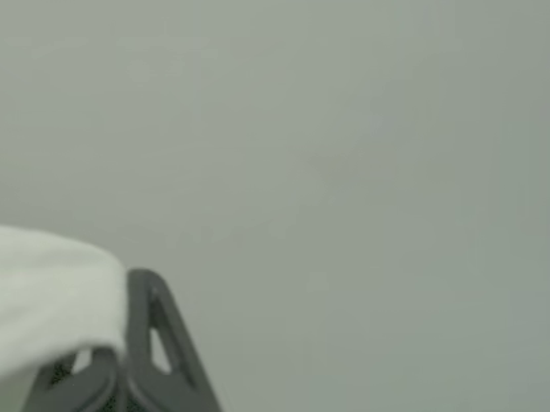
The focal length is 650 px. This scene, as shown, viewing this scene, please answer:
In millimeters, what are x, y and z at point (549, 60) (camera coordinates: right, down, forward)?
(170, -92, 472)

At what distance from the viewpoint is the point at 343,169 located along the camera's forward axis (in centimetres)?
49.5

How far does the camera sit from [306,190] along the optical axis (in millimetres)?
497

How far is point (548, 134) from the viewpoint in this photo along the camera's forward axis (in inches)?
19.26

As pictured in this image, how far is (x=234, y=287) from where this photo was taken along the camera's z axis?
512 millimetres

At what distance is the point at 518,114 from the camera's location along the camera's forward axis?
0.485 metres

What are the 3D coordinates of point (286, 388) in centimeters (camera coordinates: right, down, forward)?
(0.9, 14.8, 53.3)

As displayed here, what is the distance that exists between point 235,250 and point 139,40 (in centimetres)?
17.2

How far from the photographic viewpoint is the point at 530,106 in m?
0.483

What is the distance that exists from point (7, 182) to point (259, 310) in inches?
8.84

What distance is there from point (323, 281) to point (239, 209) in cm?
8.5

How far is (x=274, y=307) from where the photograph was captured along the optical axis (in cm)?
51.7

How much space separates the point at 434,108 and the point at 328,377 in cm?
21.7

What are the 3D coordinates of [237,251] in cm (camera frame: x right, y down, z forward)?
(-2.9, 3.5, 50.5)

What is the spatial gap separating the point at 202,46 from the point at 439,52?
0.157 metres

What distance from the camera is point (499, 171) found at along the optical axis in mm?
498

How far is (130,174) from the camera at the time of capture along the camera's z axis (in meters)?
0.488

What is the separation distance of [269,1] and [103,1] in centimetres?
11.6
